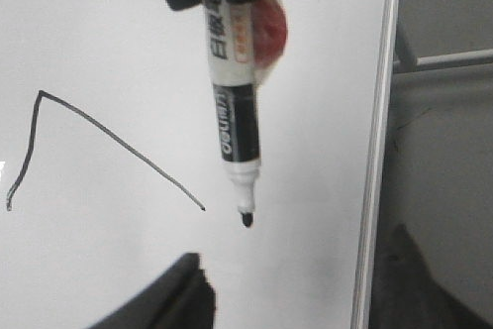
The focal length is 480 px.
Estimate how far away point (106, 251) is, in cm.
32.6
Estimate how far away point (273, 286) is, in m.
0.382
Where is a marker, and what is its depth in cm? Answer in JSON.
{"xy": [229, 20], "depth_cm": 15.7}
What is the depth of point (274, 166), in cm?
39.8
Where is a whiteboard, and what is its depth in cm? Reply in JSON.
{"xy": [97, 225], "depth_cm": 32.6}
